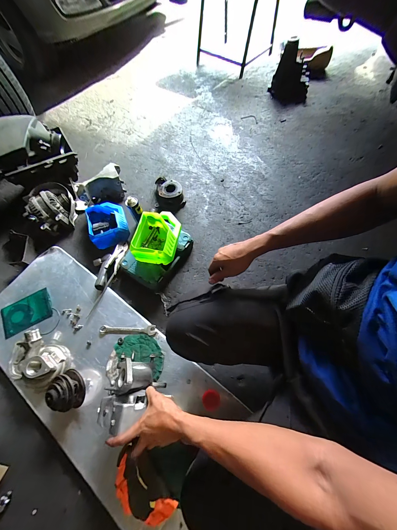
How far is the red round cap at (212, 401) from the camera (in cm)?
64.4
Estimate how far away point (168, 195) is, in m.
0.979
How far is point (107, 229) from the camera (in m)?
0.913
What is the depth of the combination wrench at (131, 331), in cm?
75.8
